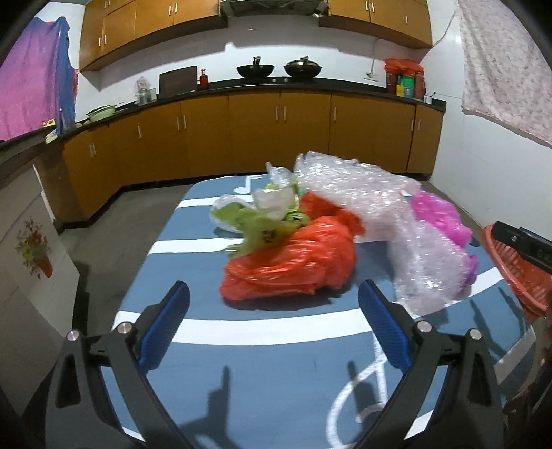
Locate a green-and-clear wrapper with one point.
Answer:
(255, 221)

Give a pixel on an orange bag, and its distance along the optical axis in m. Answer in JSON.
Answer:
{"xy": [293, 262], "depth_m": 0.182}

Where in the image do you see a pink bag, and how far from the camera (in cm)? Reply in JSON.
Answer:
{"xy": [438, 217], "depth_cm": 19.4}

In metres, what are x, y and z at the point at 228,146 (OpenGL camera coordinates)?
(-0.362, 0.598, -1.519)

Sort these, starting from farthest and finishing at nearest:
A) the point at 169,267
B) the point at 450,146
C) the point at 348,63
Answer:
1. the point at 348,63
2. the point at 450,146
3. the point at 169,267

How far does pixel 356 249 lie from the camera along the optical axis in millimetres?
267

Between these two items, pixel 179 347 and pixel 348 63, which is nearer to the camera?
pixel 179 347

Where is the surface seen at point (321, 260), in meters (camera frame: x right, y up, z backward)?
(0.040, -0.031, -0.182)

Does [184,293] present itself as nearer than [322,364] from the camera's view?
Yes

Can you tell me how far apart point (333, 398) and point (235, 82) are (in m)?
2.167

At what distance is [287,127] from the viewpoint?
4.766 feet

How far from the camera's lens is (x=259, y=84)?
127.8 centimetres

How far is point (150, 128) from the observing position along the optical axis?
1361mm

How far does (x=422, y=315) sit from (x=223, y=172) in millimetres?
1665

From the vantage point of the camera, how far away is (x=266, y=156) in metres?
1.583

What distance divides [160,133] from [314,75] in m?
1.331

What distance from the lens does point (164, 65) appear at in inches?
57.18

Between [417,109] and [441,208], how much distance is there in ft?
5.853

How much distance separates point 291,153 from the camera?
1570 mm

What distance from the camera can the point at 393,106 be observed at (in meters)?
1.322
